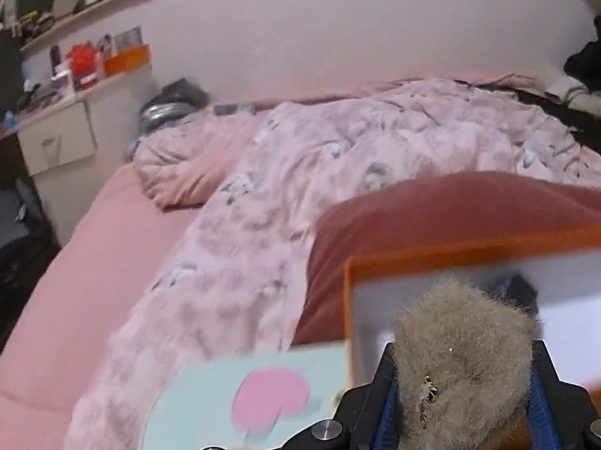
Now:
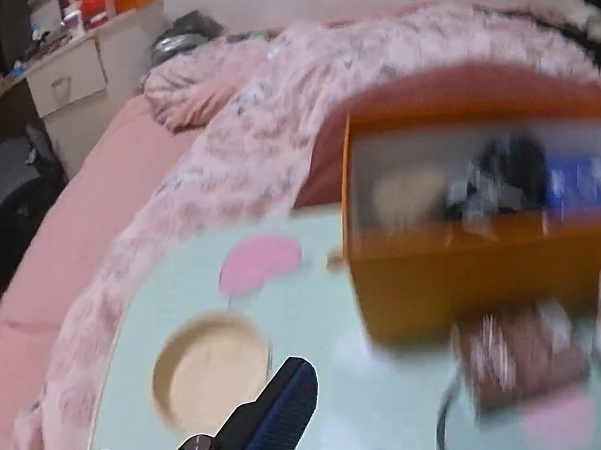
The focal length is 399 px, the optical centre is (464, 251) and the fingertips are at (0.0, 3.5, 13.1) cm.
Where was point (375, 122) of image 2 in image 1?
[374, 265]
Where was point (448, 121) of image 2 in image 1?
[444, 267]
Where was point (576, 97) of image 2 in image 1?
[562, 221]
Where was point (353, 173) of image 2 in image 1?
[355, 318]
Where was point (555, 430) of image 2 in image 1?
out of view
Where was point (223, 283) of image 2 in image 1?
[236, 417]
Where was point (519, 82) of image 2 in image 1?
[507, 202]
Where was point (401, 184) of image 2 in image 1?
[402, 332]
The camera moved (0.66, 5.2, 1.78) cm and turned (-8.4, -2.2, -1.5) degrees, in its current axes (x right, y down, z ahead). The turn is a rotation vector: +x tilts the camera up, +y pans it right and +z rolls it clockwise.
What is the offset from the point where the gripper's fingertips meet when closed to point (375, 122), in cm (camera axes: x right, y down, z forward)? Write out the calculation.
In image 1: (374, 265)
Lens distortion: too large to triangulate
Estimated depth ≈ 23.0 cm
Right of the camera ≈ -5.4 cm
Down from the camera ≈ -7.8 cm
Offset = (right, down, depth) - fingertips = (-5.4, -7.8, 23.0) - (0.0, 3.5, 13.1) = (-5.4, -11.3, 9.9) cm
Between the fingers? no
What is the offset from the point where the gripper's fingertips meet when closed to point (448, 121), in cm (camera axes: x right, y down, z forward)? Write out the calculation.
In image 1: (444, 267)
Lens distortion: small
With the camera's turn undone = (444, 267) rotated by (8.4, 2.2, 1.5) degrees = (460, 208)
Parallax in y = 208 - 121 = 87 px
Pixels from centre = 208 - 251 = -43 px
Depth = (focal length × move down - pixels from centre × move ahead) / parallax = (399 × 5.2 - (-43) × 1.78) / 87 = (2074.8 - (-76.54)) / 87 = 2151.34 / 87 = 24.7 cm
Right of the camera ≈ -1.0 cm
Down from the camera ≈ -8.3 cm
Offset = (right, down, depth) - fingertips = (-1.0, -8.3, 24.7) - (0.0, 3.5, 13.1) = (-1.0, -11.8, 11.6) cm
Between the fingers? no
